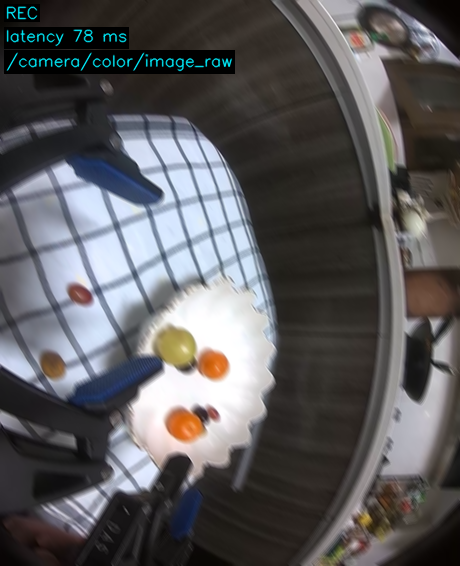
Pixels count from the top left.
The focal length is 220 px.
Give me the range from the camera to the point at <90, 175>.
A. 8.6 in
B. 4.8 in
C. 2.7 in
C
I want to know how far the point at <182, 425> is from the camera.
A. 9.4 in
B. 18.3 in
A
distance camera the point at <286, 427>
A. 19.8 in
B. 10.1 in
A
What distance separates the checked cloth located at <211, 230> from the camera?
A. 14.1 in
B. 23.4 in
A
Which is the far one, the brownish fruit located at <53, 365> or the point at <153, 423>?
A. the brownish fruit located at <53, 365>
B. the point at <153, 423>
B
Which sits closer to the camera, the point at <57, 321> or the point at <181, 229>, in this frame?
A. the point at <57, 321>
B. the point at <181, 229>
A
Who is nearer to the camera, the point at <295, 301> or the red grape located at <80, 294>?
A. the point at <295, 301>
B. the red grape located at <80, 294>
B
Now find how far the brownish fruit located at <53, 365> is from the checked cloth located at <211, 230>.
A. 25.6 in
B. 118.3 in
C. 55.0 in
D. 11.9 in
D
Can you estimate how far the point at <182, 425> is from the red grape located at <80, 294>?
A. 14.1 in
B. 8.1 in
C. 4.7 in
B
